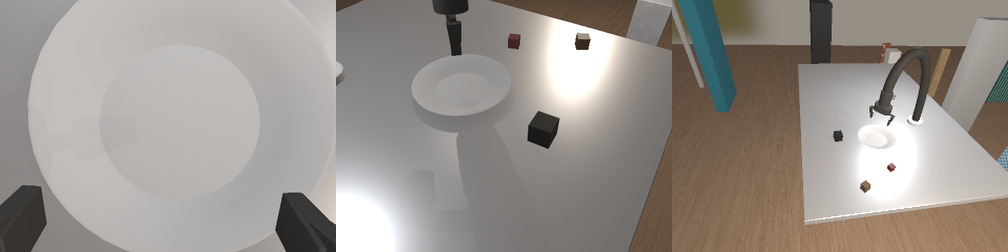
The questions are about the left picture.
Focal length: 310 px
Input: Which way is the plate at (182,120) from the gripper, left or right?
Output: right
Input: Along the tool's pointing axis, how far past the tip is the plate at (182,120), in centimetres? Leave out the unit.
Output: 11.5
